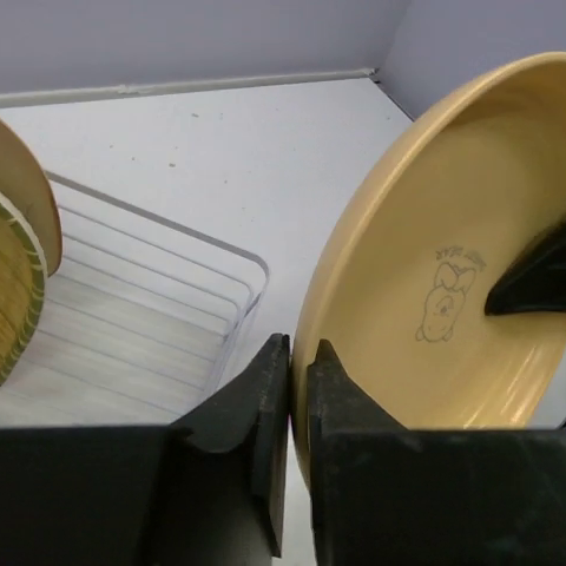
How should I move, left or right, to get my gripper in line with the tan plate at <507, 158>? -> right
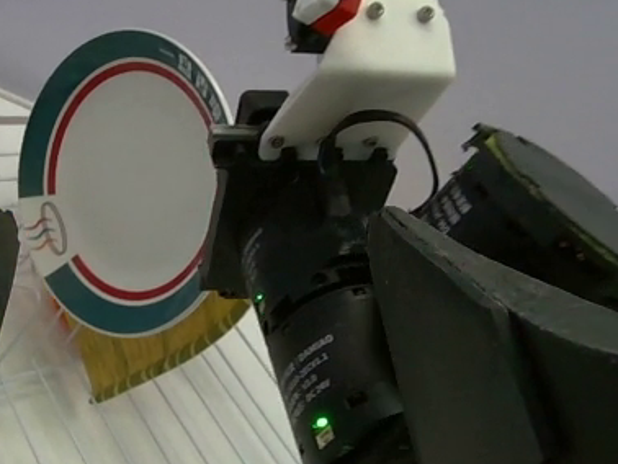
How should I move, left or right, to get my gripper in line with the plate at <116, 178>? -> left
